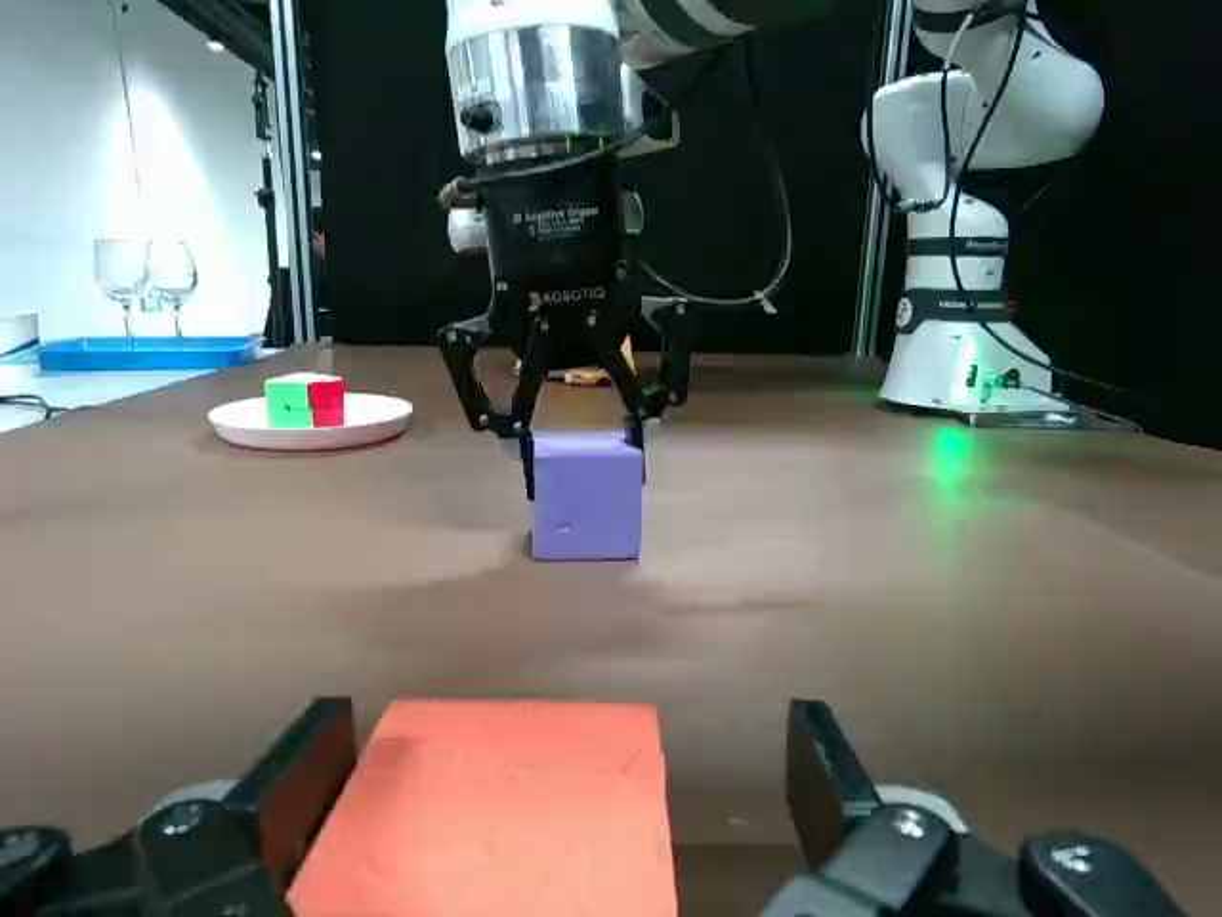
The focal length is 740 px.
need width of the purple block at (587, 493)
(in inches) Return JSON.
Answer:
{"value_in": 2}
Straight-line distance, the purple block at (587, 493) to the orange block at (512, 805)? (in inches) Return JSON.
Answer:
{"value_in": 11}
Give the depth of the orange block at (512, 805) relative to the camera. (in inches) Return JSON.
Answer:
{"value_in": 5}
